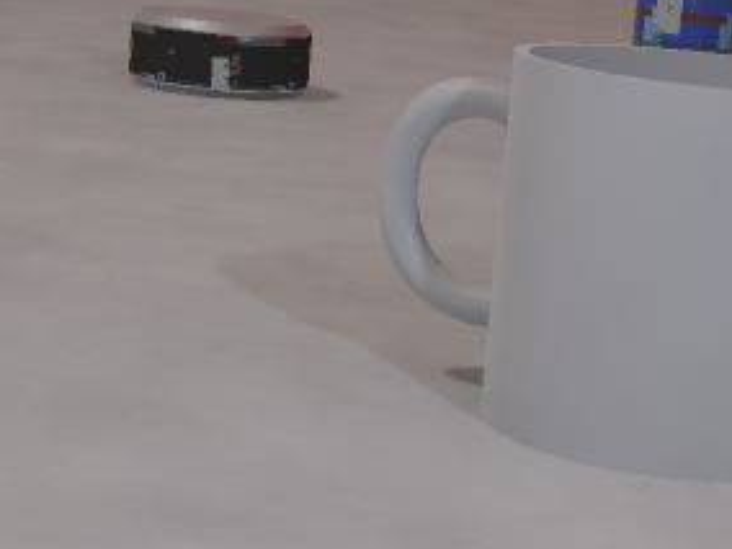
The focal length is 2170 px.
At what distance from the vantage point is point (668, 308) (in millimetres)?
456

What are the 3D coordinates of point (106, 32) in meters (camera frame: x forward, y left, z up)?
(1.281, 0.148, 0.139)

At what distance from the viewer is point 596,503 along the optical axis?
44.0 centimetres

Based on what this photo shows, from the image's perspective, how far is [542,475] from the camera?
0.46 meters

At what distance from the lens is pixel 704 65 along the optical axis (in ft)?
1.74

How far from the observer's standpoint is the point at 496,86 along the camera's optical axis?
20.14 inches

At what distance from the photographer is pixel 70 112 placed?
94.0 centimetres

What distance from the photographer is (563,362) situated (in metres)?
0.47

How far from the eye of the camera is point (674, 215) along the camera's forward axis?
45.2 cm

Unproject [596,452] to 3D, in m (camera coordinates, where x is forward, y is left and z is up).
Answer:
(0.466, -0.050, -0.038)
